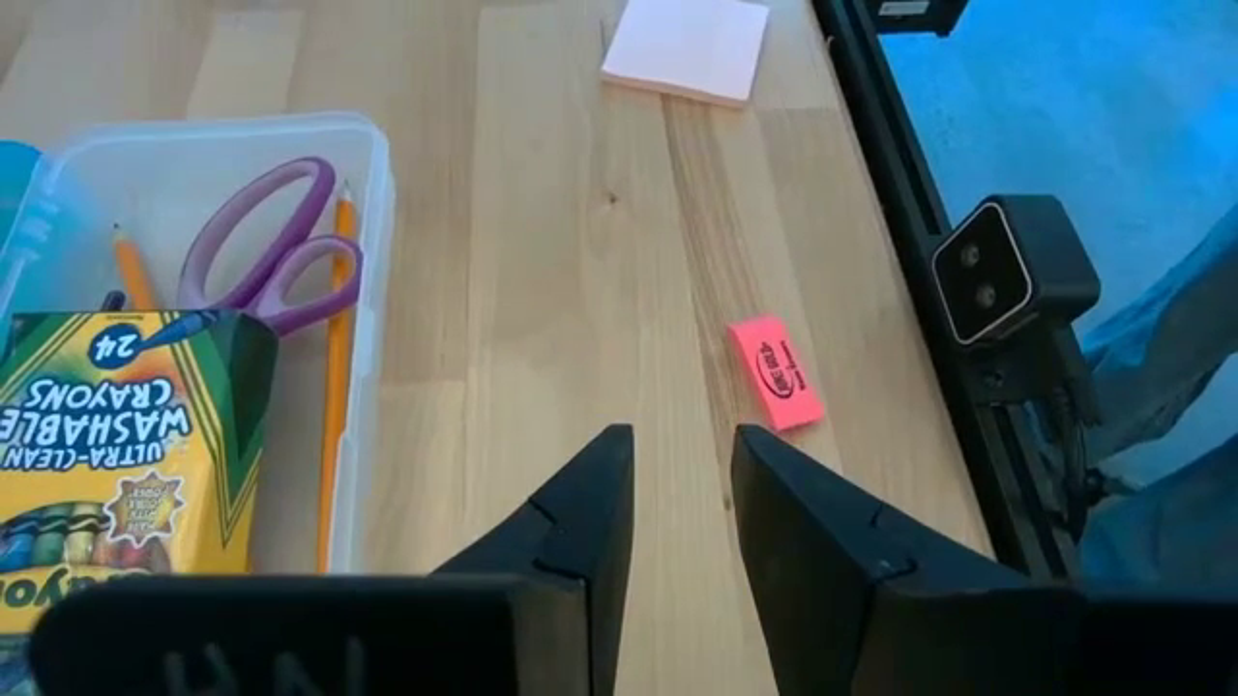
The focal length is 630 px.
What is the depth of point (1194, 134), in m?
1.34
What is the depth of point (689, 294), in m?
0.27
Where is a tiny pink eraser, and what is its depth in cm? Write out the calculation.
Location: (763, 341)
Endpoints: (752, 319), (801, 424)
Size in pixels = √((801 - 752)² + (424 - 319)²) = 116 px
Real size ≈ 4.6 cm
Distance = focal length × real size / size in pixels = 630 × 4.6 / 116 = 25.0 cm
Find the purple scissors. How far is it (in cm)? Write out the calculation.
Location: (260, 292)
Endpoints: (181, 283), (324, 235)
Size in pixels = √((324 - 181)² + (283 - 235)²) = 151 px
Real size ≈ 5.8 cm
Distance = focal length × real size / size in pixels = 630 × 5.8 / 151 = 24.2 cm
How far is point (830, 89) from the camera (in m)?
0.33
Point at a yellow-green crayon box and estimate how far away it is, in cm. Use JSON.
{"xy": [136, 387], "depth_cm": 19.1}
